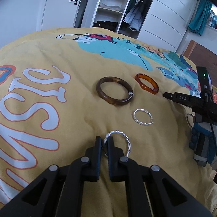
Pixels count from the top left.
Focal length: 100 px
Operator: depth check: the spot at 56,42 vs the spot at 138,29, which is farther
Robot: I'd go with the spot at 138,29.
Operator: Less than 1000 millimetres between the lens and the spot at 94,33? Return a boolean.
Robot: true
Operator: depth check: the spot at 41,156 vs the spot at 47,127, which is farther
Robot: Looks like the spot at 47,127.
